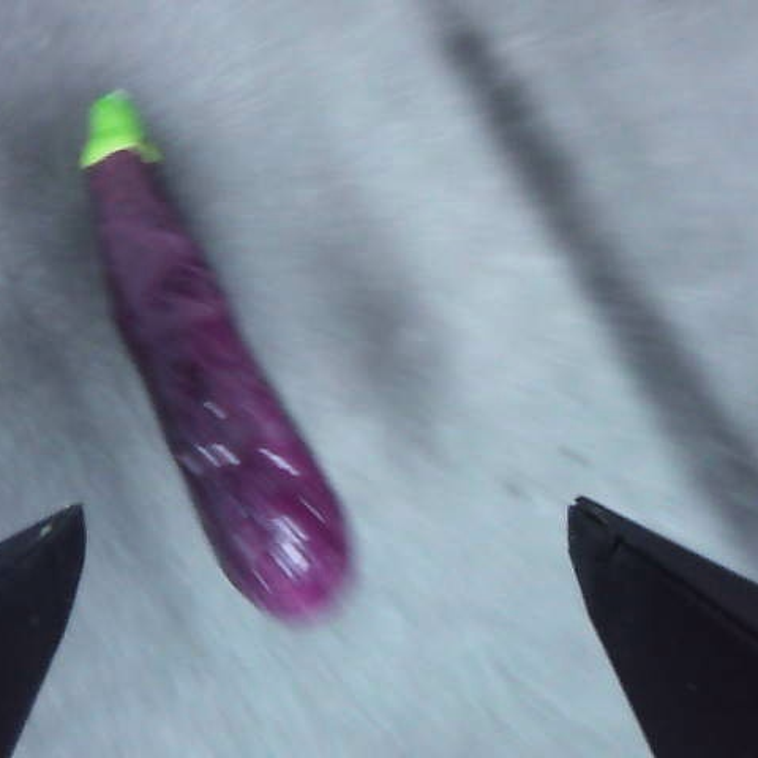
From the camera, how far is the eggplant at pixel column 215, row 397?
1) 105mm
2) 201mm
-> 2
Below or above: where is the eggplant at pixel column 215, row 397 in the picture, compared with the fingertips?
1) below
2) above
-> 2
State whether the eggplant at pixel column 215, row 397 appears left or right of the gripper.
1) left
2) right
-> 1
